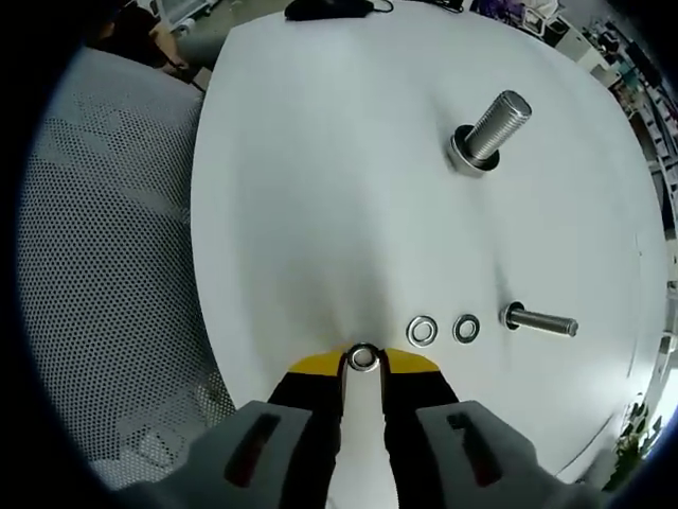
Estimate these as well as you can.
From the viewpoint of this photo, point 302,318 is 12.5 centimetres away.
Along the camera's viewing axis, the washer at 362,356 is 12.1 centimetres out.
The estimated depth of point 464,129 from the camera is 11.6 centimetres.
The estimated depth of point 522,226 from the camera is 13.0 centimetres.
